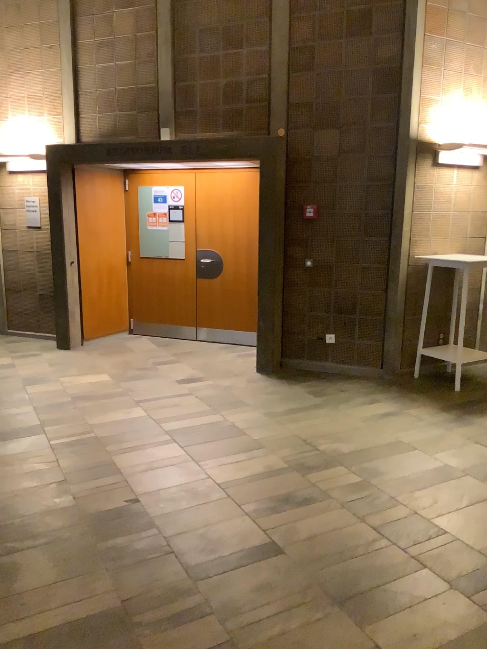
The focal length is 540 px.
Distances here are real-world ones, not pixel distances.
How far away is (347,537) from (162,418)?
188 centimetres

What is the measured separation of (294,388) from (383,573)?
2582 mm

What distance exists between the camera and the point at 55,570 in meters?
2.32

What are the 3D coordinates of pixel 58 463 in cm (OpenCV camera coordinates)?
(-113, 90, 331)

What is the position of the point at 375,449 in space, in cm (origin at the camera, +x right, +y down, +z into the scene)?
(89, 88, 360)

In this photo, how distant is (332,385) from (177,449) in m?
1.90

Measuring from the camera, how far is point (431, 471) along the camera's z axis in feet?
10.8

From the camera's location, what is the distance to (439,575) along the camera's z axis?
232 centimetres

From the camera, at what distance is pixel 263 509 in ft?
9.27

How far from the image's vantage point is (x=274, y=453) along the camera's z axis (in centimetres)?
350

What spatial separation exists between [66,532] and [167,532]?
0.49 meters

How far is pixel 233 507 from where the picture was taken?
2.84 metres

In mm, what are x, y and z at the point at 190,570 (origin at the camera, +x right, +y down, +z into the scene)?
(-225, 1093, 2324)

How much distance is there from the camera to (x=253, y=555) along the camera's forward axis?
244 cm

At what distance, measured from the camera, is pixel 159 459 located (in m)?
3.39

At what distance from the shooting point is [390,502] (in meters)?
2.92
